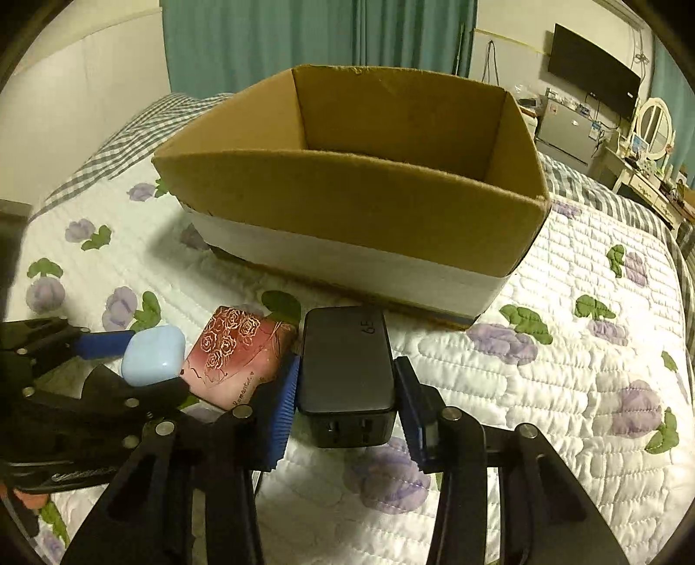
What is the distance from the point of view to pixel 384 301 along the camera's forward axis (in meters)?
0.164

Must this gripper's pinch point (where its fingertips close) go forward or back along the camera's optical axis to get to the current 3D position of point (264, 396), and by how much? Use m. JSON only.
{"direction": "back", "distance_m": 0.042}

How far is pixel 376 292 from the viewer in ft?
0.516

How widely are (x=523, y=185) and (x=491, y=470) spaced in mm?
152

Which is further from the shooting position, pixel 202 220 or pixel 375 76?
pixel 375 76

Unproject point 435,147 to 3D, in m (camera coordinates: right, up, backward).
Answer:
(0.090, 0.148, -0.236)

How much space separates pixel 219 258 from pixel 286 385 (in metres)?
0.158

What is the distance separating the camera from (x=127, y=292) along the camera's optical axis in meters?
0.178

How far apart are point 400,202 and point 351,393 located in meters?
0.077

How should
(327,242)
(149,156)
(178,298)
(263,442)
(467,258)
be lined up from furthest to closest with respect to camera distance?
(149,156), (178,298), (327,242), (467,258), (263,442)

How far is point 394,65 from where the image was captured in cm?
153.2

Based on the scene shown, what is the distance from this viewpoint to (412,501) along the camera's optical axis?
102mm

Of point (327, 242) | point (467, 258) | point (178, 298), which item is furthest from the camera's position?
point (178, 298)

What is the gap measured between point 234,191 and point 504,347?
7.13 inches

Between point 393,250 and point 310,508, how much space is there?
138 mm

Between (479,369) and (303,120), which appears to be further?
(303,120)

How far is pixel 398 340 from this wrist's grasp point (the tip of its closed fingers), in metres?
0.043

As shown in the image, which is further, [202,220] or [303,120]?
[303,120]

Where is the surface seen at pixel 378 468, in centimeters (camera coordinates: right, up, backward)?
(1.6, -9.2, -11.6)

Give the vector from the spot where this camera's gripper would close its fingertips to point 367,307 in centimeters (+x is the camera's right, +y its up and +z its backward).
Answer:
(0.9, 2.8, -1.4)

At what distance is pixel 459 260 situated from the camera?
11.0 centimetres

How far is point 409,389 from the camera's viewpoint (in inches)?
3.64

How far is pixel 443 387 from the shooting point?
140 mm

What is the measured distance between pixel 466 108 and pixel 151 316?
328 millimetres

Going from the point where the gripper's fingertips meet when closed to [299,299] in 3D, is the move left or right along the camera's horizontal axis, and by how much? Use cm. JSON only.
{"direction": "left", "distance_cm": 3.6}

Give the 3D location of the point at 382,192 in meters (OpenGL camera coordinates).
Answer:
(0.013, 0.037, -0.094)

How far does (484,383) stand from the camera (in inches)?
5.28
